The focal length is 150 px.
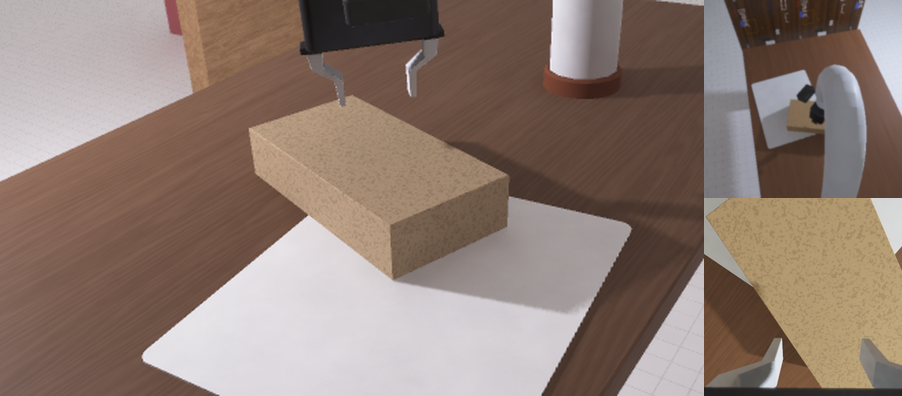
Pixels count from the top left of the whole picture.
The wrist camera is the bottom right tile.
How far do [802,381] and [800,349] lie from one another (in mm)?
110

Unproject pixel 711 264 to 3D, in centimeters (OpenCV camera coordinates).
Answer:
(-11.7, -4.1, 19.6)

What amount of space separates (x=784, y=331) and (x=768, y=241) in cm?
8.6

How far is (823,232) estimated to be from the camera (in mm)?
126

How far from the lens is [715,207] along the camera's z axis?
0.18m

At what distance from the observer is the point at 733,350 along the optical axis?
0.23 meters

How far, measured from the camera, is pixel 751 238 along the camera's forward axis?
13.2 cm

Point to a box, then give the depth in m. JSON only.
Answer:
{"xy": [827, 282], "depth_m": 0.137}

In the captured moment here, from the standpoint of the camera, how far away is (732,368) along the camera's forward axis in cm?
23.9

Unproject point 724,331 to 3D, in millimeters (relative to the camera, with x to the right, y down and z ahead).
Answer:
(-114, 50, 222)

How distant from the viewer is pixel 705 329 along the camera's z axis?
0.22 metres

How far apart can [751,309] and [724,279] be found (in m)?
0.05

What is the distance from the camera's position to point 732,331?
221mm

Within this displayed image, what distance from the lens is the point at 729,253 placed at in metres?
0.19
